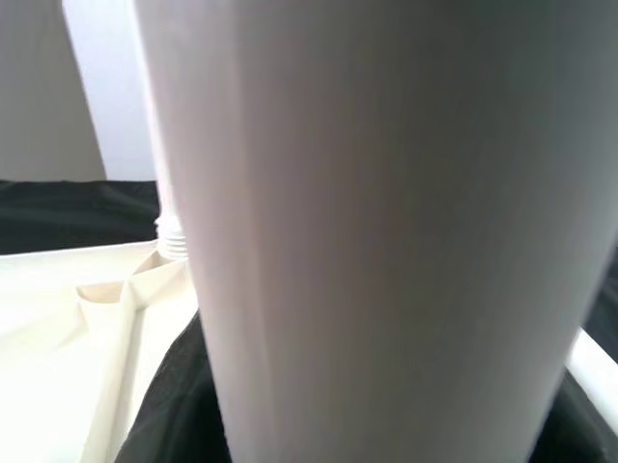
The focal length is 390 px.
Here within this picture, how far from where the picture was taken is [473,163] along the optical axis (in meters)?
0.041

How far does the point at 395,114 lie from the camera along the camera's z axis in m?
0.039

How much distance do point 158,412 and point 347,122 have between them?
4.8 cm

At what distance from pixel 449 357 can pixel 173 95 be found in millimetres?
51

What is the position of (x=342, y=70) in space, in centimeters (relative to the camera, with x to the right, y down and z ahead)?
(0.3, -1.5, 3.9)

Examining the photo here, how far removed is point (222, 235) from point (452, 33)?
35mm

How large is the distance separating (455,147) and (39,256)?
363 millimetres

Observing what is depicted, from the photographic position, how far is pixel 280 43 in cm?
3.9

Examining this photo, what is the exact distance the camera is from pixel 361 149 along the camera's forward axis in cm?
4.1

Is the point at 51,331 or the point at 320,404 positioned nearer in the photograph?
the point at 320,404

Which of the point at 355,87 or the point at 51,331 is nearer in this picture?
the point at 355,87

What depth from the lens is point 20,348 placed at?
0.259m

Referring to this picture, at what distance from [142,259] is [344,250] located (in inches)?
12.21

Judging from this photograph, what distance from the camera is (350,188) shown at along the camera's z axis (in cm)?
4.2

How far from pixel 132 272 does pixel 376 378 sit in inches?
11.88

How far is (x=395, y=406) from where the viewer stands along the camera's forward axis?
56mm

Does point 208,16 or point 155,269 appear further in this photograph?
point 155,269

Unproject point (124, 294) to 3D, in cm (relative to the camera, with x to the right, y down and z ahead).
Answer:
(-13.7, 5.1, 28.8)

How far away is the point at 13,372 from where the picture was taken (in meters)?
0.245

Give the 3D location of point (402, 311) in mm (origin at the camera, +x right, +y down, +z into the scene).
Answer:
(11, 11, 48)

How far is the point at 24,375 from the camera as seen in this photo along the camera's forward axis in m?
0.244
